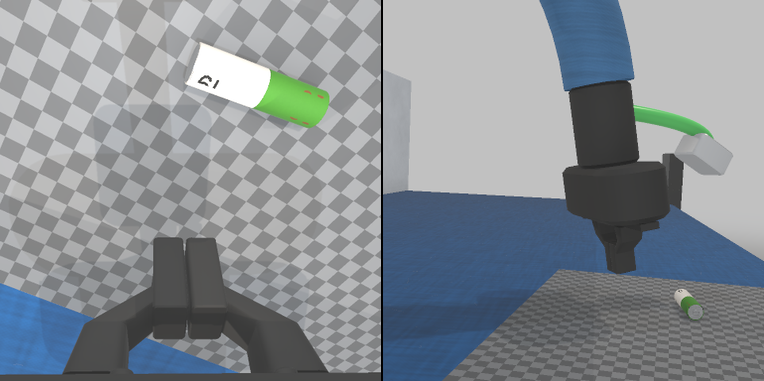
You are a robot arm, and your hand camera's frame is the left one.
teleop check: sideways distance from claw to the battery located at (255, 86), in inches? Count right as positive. +1.0
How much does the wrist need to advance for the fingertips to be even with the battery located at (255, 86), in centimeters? 2.9
